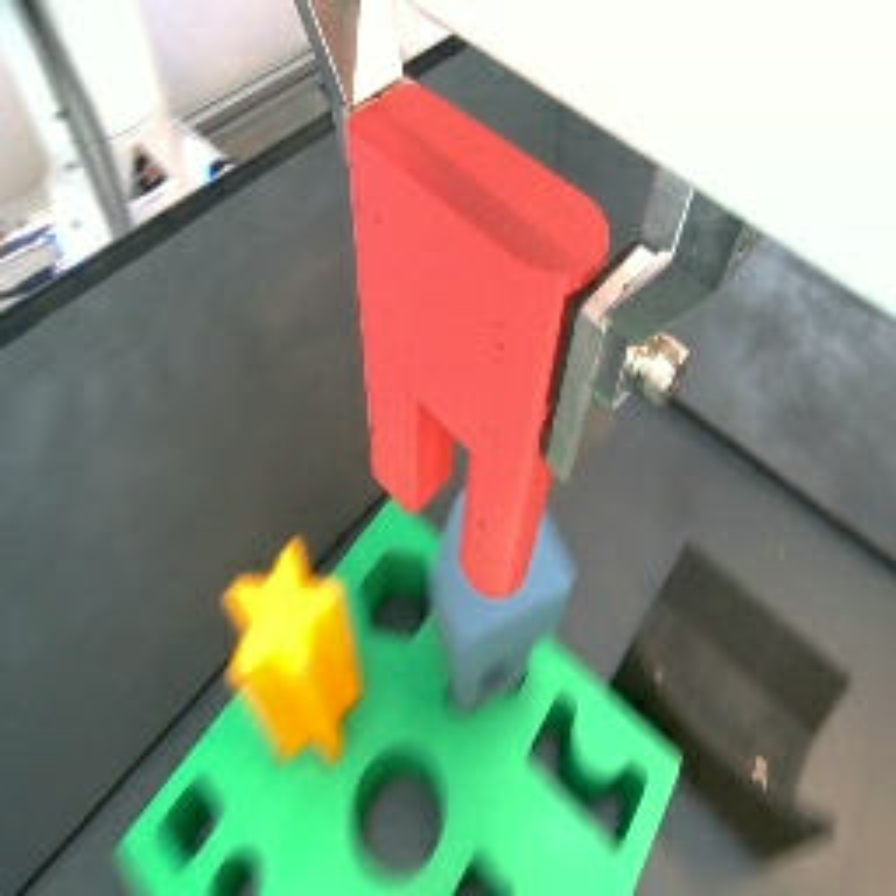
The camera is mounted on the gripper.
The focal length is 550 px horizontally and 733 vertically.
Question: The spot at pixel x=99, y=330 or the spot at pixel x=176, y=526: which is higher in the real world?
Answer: the spot at pixel x=99, y=330

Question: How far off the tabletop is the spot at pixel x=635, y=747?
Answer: 0.049 m

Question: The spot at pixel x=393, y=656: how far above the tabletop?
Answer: 0.049 m

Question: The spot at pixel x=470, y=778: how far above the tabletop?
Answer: 0.049 m

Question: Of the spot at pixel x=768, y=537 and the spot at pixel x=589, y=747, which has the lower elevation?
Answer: the spot at pixel x=768, y=537

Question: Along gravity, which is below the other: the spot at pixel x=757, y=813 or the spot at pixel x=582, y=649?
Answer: the spot at pixel x=582, y=649

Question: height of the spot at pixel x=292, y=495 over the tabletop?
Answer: 0.040 m

